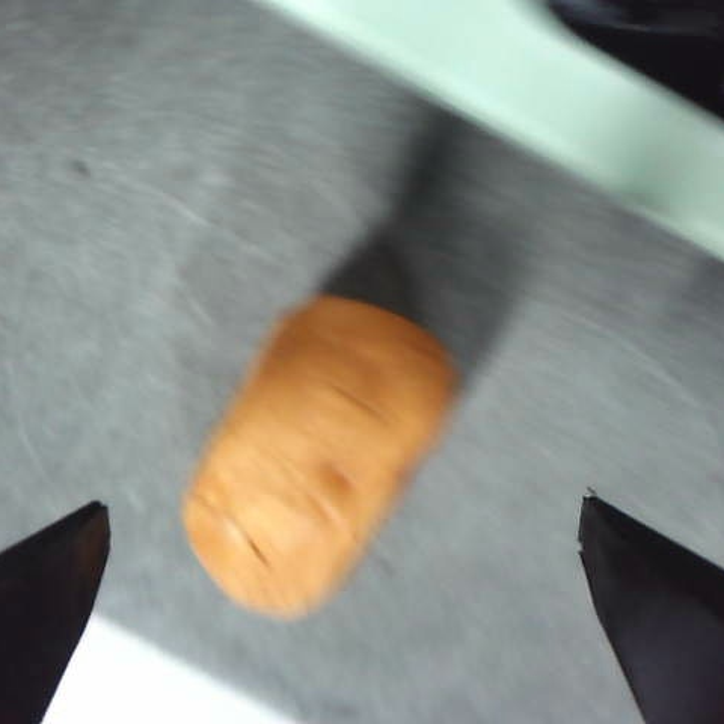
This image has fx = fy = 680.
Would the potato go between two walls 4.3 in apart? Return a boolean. true
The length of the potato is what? 3.3 in
